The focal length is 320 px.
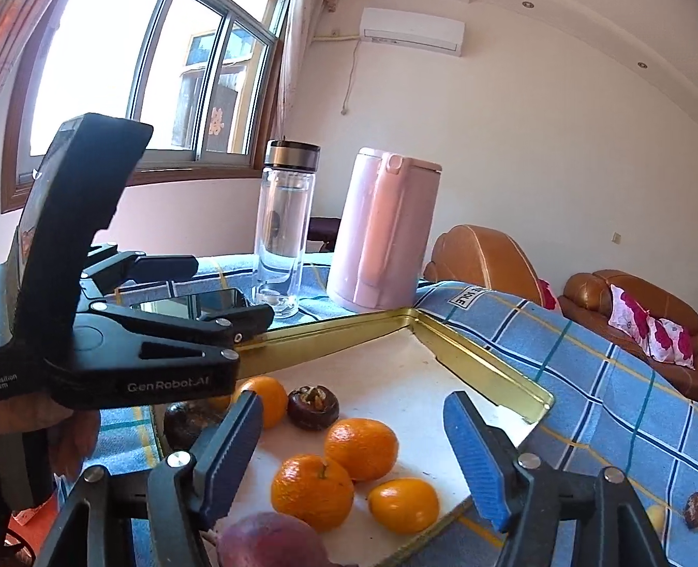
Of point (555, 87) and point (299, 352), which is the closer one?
point (299, 352)

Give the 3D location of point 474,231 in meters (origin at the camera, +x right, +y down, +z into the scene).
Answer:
(0.601, -0.258, 1.433)

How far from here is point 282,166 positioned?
34.1 centimetres

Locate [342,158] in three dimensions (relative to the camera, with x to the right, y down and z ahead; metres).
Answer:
(-0.051, -1.006, 2.406)

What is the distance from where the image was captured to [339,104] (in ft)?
7.446

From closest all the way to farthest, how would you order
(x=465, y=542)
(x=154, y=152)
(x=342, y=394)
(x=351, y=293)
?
1. (x=465, y=542)
2. (x=342, y=394)
3. (x=351, y=293)
4. (x=154, y=152)

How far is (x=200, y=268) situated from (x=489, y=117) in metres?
2.459

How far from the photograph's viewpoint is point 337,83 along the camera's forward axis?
2.211m

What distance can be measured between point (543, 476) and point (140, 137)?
0.161m

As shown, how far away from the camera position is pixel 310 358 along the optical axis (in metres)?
0.299

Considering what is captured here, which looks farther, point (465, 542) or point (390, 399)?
point (390, 399)

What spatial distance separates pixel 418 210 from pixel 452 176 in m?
2.133

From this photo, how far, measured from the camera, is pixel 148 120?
116.3cm

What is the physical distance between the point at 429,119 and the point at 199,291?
7.678 ft

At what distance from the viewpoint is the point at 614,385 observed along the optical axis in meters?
0.280

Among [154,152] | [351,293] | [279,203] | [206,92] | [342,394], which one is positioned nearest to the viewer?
[342,394]

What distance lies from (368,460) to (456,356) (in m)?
0.183

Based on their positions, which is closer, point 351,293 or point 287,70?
point 351,293

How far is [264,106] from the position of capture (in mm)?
1952

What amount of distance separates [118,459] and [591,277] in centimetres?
286.4

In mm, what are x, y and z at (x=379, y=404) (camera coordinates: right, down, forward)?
(26, 104, 261)

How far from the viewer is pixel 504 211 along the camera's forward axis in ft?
7.427

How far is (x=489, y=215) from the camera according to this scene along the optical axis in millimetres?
2303
